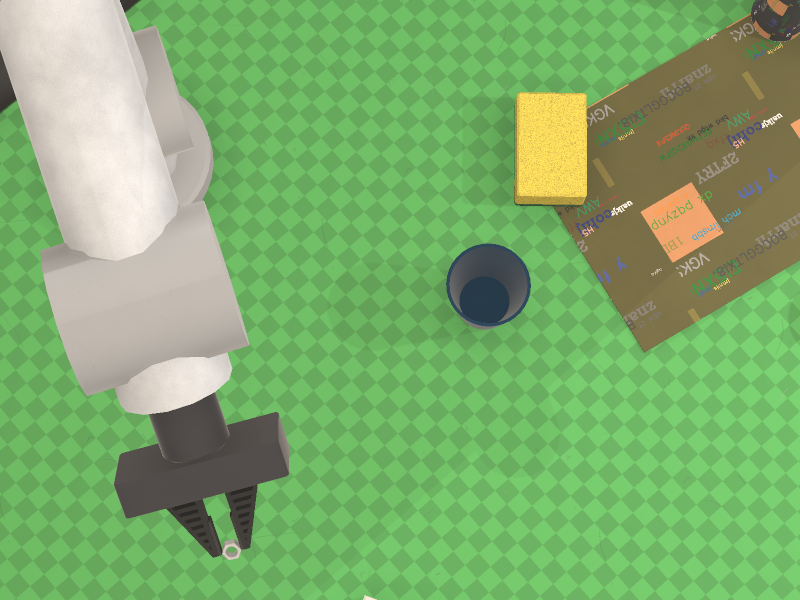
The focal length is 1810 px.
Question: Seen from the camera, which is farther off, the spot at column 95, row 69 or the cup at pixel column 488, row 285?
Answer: the cup at pixel column 488, row 285

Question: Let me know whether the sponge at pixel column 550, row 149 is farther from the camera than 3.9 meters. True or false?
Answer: false

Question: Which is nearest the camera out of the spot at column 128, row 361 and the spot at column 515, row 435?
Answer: the spot at column 128, row 361

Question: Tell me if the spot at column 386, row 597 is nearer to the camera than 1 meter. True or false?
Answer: false

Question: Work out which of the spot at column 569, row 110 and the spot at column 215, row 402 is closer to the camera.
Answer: the spot at column 215, row 402

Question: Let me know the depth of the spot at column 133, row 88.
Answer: approximately 1.23 meters

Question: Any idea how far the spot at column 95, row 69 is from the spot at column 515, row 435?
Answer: approximately 0.61 meters

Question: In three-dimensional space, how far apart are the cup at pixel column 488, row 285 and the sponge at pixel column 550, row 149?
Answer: approximately 0.14 meters

